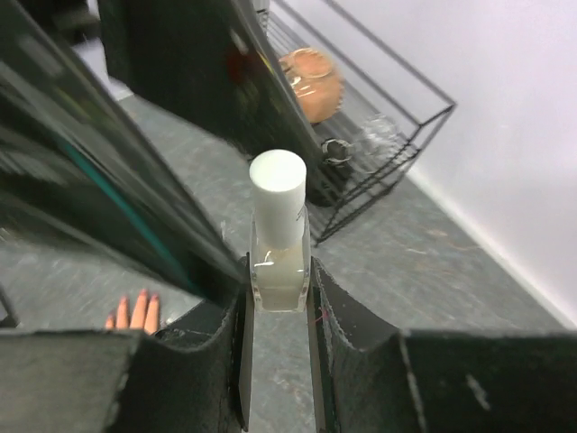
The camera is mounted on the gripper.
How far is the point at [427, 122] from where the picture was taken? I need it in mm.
around 468 mm
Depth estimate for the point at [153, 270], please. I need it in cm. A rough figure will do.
around 8 cm
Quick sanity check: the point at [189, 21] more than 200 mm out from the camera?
no
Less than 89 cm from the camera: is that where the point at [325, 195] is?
yes
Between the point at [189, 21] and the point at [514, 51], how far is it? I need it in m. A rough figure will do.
around 0.57 m
